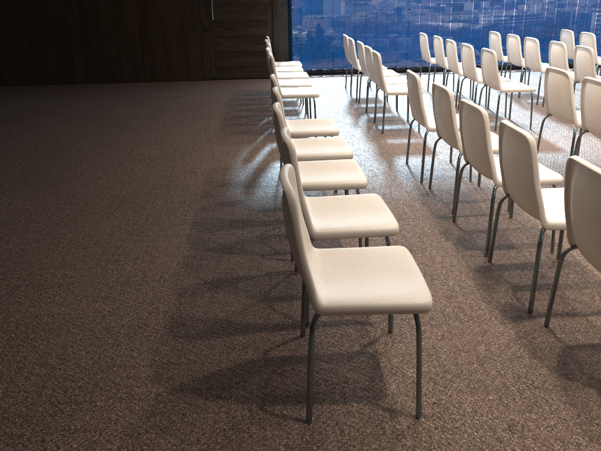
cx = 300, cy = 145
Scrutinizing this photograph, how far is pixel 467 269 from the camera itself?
2.95m

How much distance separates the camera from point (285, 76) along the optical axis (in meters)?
6.84

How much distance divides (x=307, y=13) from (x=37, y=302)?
7.77m

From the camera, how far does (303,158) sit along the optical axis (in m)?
3.52

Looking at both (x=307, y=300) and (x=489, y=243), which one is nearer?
(x=307, y=300)

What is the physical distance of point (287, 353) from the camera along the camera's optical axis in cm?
229

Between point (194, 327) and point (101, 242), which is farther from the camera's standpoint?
point (101, 242)

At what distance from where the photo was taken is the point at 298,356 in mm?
2265

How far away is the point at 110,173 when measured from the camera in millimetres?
4650

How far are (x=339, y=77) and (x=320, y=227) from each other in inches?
292

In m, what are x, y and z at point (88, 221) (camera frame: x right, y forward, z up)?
(-1.51, 3.67, -0.54)

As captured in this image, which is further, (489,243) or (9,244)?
(9,244)

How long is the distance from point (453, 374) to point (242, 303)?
1.08 m

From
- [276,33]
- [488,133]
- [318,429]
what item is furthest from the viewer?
[276,33]

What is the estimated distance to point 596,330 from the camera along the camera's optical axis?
7.88 feet

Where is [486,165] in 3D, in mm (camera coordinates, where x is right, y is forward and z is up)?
(1094, 3030, -114)

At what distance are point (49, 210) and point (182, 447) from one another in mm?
2585

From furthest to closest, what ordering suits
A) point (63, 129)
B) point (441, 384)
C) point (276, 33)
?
point (276, 33) > point (63, 129) > point (441, 384)

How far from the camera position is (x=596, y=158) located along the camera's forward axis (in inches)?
190

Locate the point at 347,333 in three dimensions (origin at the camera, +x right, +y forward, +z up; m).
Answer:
(0.22, 2.41, -0.88)

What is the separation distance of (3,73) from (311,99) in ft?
18.9

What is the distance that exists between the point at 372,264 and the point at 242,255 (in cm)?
124

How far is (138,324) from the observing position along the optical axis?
2508 millimetres
